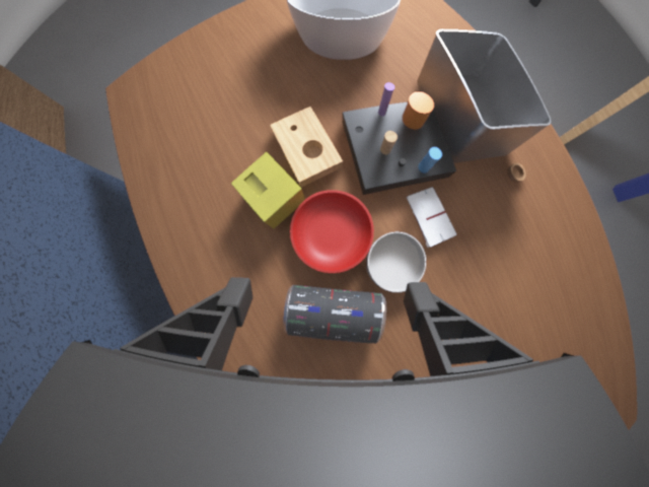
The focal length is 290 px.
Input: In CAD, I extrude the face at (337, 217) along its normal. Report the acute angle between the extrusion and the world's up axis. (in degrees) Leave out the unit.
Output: 1
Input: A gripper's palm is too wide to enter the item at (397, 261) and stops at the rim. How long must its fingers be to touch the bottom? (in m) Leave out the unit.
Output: 0.024
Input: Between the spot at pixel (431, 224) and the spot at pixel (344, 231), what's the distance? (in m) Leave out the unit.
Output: 0.127
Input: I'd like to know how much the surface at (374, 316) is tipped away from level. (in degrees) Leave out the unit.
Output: 13
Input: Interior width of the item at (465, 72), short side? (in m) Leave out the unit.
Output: 0.128
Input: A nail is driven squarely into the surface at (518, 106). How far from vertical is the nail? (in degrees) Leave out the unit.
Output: 90
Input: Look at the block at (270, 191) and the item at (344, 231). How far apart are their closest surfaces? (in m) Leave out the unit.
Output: 0.005
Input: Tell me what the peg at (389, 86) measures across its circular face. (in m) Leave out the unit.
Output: 0.013
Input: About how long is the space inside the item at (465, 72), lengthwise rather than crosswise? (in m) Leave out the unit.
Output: 0.167
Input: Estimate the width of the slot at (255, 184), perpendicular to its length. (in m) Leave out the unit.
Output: 0.016
